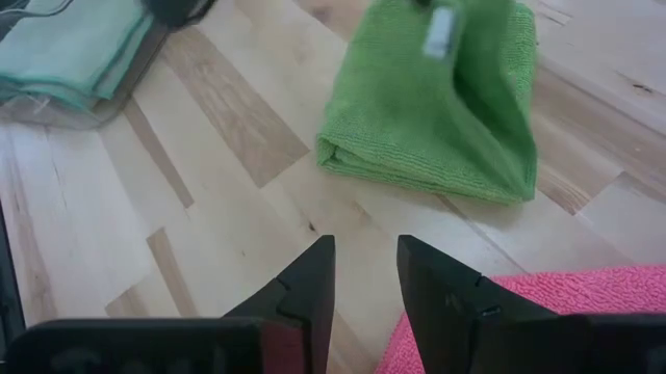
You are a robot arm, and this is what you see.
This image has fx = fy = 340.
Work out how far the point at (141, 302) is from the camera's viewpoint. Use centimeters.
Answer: about 22.1 cm
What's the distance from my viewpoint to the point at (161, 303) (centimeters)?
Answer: about 21.8 cm
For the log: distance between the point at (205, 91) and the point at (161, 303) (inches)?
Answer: about 7.1 in
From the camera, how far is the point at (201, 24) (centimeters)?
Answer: about 34.4 cm
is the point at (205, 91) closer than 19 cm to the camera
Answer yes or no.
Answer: no
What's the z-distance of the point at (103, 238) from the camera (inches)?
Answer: about 9.8 in
